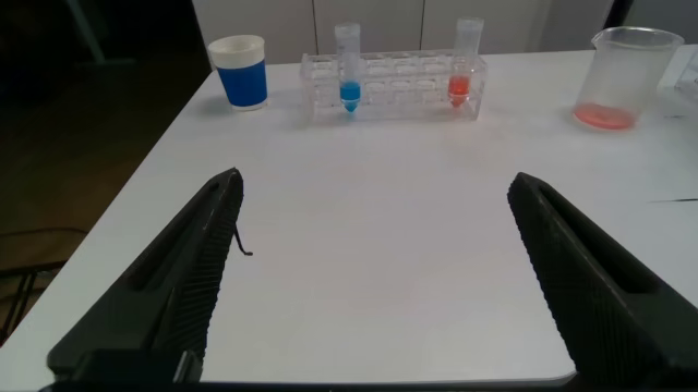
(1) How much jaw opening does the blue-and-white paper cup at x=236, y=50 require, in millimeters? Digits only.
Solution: 64
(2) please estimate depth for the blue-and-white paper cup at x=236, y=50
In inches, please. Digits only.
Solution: 20.2
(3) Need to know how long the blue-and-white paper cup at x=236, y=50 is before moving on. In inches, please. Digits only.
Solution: 4.1
